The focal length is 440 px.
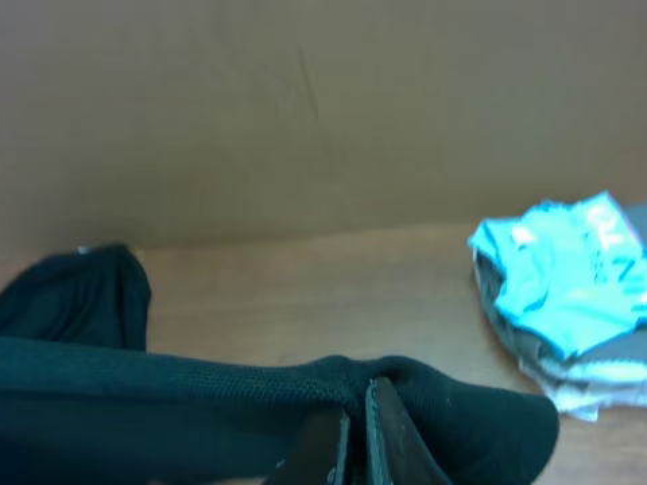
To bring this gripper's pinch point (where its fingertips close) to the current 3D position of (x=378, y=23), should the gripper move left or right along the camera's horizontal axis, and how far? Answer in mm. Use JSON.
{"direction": "right", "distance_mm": 60}

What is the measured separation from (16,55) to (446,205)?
2.196 ft

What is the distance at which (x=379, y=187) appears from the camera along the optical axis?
2.469 feet

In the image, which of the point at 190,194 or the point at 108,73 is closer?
the point at 108,73

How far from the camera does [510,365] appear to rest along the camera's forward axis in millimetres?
612

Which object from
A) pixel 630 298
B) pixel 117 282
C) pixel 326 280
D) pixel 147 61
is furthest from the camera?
pixel 117 282

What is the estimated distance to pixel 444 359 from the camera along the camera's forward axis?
2.111 ft

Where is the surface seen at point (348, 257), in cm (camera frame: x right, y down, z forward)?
(4.8, 2.8, 80.8)

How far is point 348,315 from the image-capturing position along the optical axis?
0.73 meters

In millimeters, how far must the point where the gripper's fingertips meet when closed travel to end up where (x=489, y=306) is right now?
572

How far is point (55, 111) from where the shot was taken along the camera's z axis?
2.172 ft

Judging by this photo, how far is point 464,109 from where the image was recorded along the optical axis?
615 millimetres

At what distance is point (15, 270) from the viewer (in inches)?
39.07

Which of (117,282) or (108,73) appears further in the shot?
(117,282)

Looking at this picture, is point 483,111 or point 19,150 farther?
point 19,150

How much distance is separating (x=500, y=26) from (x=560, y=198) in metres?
0.36

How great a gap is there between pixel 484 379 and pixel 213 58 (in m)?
0.57

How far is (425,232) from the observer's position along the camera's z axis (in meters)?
0.81

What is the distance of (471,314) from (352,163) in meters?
0.31

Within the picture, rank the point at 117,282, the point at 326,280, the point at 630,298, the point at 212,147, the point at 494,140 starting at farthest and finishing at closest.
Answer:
1. the point at 117,282
2. the point at 326,280
3. the point at 212,147
4. the point at 494,140
5. the point at 630,298

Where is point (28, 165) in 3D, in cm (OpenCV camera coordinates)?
(-48.6, -12.9, 75.9)

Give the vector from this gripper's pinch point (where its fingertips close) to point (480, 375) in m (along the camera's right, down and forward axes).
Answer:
(0.220, 0.157, 0.520)

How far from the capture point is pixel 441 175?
720 millimetres

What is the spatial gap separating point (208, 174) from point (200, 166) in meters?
0.02

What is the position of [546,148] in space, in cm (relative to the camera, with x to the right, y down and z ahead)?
(35.2, -14.8, 66.0)

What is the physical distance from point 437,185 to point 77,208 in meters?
0.66

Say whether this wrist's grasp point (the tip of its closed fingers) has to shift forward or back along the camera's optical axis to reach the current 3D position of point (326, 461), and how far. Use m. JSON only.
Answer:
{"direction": "back", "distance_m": 0.035}
